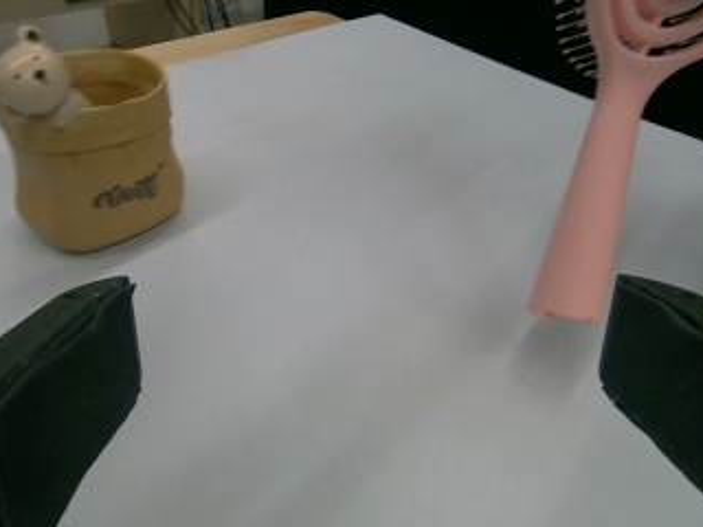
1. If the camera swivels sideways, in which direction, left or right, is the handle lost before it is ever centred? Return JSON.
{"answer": "left"}
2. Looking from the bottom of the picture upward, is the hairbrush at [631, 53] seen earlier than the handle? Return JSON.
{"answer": "no"}
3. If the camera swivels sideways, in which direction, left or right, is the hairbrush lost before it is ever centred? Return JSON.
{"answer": "left"}
